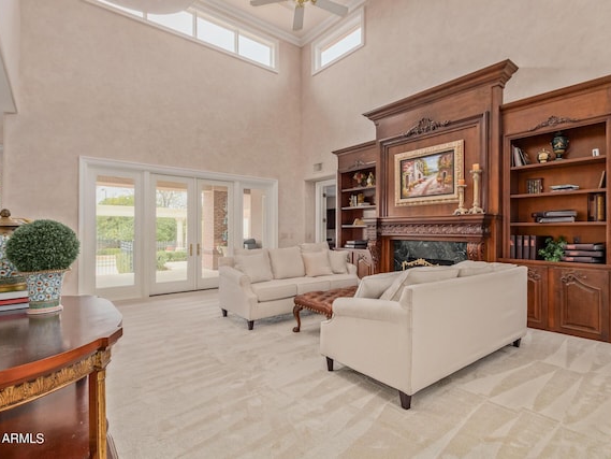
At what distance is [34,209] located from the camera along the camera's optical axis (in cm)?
496

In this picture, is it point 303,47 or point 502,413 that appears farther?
point 303,47

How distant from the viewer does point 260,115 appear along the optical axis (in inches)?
287

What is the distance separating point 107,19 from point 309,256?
511 cm

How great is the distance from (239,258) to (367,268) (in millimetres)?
2602

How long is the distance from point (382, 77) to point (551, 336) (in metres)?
4.88

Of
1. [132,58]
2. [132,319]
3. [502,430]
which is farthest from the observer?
[132,58]

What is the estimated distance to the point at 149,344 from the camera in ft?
11.4

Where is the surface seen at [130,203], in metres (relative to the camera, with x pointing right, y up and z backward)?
(-3.06, 0.45, -5.82)

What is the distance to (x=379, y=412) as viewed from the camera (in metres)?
2.12

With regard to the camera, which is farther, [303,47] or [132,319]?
[303,47]

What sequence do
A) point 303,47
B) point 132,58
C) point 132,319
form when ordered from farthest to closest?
point 303,47 > point 132,58 > point 132,319

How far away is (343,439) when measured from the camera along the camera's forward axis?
1.86 m

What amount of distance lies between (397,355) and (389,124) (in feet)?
14.1

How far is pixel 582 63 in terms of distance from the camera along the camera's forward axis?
146 inches

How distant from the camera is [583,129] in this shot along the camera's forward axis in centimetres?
375

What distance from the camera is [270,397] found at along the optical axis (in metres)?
2.33

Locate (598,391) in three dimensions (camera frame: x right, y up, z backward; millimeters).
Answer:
(2123, -1173, -2336)

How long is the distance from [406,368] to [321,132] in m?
6.14

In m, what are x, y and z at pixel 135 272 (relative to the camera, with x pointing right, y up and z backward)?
(-2.97, -0.75, -5.83)

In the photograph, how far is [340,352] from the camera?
2598mm

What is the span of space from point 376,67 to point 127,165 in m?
4.82
